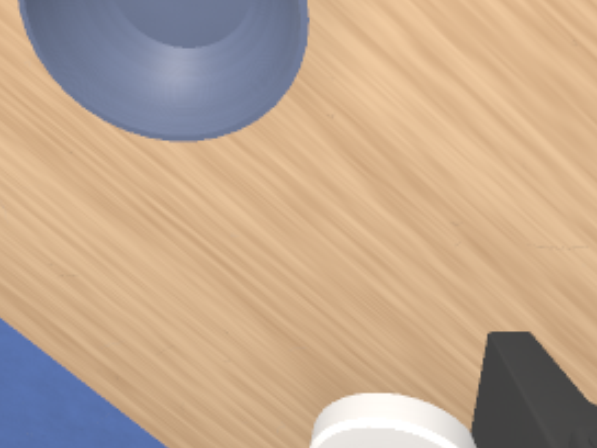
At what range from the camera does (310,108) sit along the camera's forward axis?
38.7cm

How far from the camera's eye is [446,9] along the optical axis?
0.348 meters

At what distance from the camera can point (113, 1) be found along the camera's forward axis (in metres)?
0.363

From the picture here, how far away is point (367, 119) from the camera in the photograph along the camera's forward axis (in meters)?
0.386

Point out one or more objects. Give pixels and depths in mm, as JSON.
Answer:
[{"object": "bowl", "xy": [163, 1], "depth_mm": 360}]

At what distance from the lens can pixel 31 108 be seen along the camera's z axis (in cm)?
41.3
